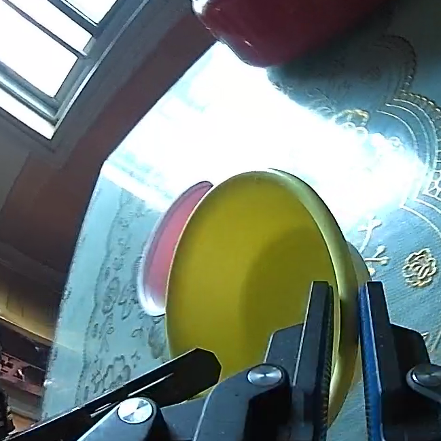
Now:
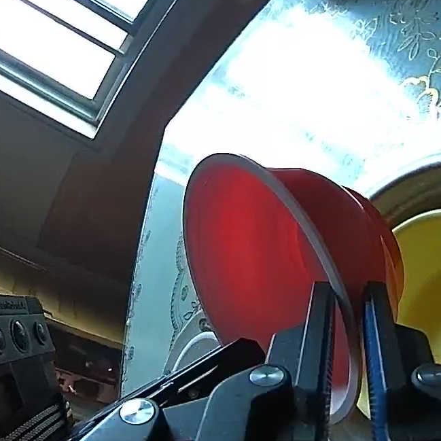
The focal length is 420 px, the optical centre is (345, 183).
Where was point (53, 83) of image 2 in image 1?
[15, 76]
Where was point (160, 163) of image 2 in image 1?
[93, 204]
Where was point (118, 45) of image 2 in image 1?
[81, 46]
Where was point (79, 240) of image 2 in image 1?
[33, 235]
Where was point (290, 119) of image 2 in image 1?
hidden
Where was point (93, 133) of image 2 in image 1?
[51, 133]
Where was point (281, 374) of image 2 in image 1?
on the gripper
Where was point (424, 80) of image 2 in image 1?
hidden
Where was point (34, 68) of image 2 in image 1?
out of view
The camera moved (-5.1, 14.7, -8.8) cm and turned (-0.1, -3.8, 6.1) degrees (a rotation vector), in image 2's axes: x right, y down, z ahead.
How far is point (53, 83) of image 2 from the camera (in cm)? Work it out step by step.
Same point in image 1: (15, 76)
Lens distortion: too large to triangulate
Estimated depth: about 158.1 cm
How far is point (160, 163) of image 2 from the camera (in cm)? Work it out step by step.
Same point in image 1: (93, 204)
Lens distortion: too large to triangulate
Estimated depth: about 91.9 cm
